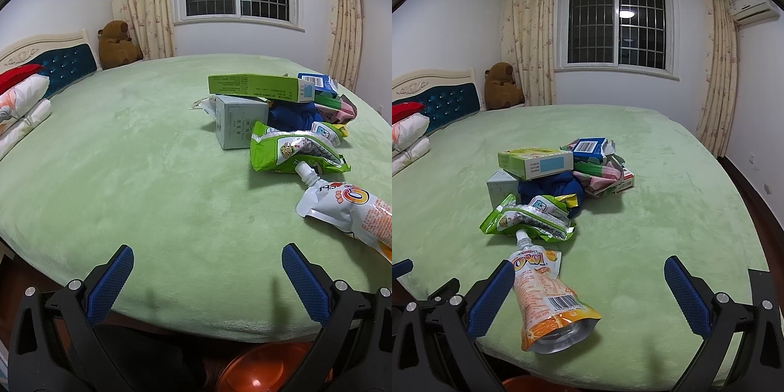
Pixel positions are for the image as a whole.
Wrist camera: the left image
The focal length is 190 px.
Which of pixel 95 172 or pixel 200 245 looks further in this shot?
pixel 95 172

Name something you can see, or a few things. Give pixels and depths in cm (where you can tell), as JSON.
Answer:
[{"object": "orange bin", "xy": [270, 368]}, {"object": "green bed", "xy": [135, 169], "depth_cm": 21.7}, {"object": "grey box", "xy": [240, 124], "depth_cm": 21.6}, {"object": "green carton", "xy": [258, 86], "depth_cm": 20.0}, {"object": "orange-and-white drink pouch", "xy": [364, 217], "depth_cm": 9.9}, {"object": "green snack bag", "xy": [291, 147], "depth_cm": 16.0}]

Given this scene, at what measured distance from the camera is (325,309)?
0.052 meters

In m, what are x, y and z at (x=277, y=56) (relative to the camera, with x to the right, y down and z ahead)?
(0.895, -1.601, 1.528)

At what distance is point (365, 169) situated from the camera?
0.542 feet

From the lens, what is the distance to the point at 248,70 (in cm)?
58.2

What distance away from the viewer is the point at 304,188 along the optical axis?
0.172m

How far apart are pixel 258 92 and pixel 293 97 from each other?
4.9cm

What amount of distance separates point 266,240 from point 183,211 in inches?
3.04

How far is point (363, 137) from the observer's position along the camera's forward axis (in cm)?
22.0

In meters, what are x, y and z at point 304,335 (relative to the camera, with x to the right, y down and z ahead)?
(0.084, 0.112, 0.097)

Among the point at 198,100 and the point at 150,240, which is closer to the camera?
the point at 150,240

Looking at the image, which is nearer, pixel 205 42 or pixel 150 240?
pixel 150 240

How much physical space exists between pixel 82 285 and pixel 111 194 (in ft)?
0.464

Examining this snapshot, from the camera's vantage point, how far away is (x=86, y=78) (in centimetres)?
127.2

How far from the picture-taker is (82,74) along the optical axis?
1.227 m

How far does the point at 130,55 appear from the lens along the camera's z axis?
1.563 meters

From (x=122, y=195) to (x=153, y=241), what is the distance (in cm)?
6.7
